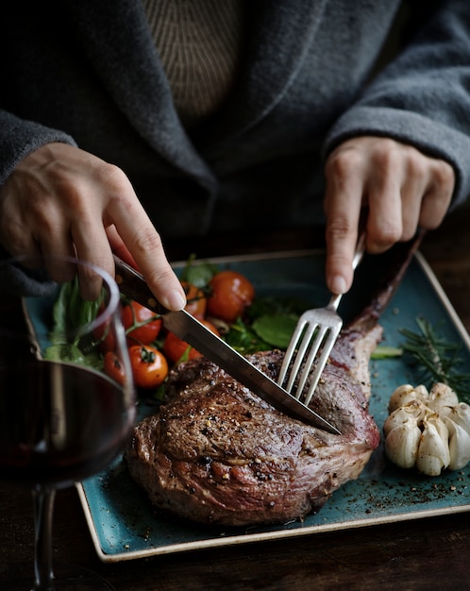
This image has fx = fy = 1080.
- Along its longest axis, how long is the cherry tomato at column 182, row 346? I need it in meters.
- Probably 0.040 metres.
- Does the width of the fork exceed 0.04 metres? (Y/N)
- N
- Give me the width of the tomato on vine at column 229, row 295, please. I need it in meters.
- It's about 0.036 metres across.
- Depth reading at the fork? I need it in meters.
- That's 0.713 metres.
